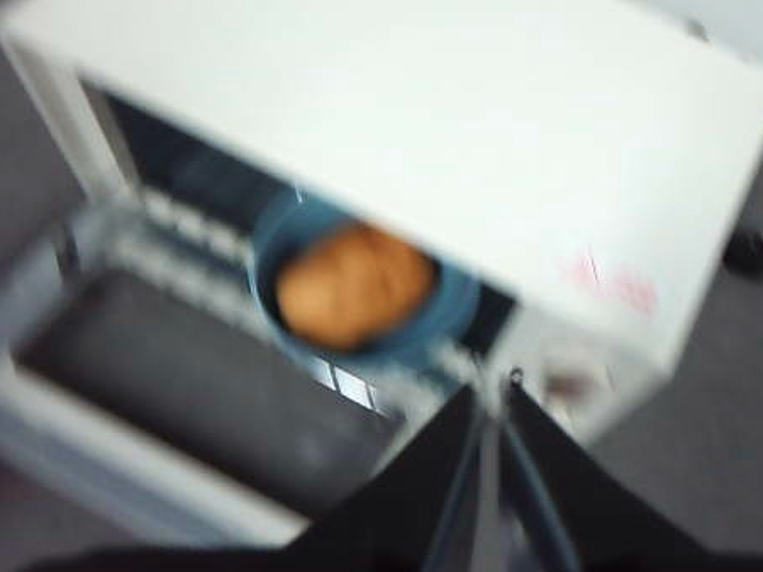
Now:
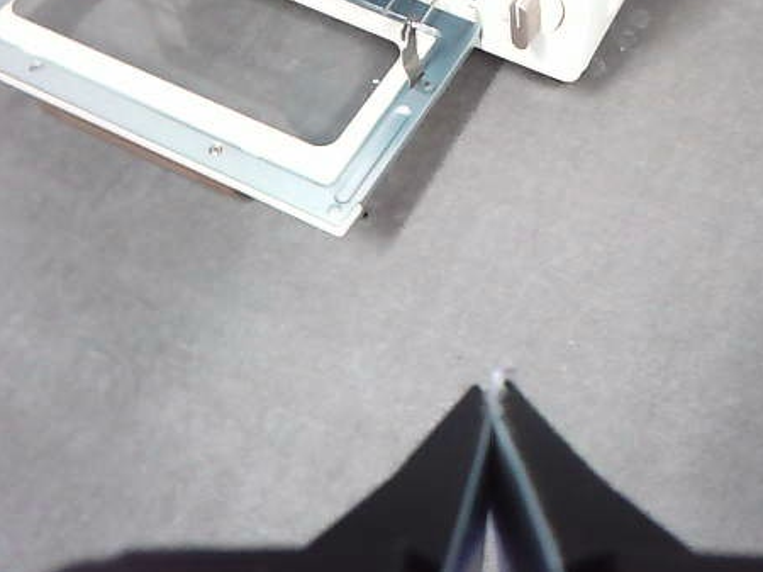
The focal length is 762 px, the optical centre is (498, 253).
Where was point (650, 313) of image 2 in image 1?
out of view
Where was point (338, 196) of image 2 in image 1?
out of view
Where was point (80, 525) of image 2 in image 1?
out of view
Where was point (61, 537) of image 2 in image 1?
out of view
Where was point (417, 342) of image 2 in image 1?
out of view
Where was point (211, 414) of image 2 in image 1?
out of view
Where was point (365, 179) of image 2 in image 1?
out of view
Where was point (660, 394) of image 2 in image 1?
out of view
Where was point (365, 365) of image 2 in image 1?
out of view
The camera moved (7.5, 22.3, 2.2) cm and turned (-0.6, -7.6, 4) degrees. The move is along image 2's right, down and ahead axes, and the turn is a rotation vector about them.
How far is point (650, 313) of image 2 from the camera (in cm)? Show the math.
Match in image 1: out of view, so can't triangulate
Depth by eye ~ 42.2 cm
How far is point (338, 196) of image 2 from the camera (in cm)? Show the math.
Match in image 1: out of view, so can't triangulate
Depth by eye ~ 39.4 cm
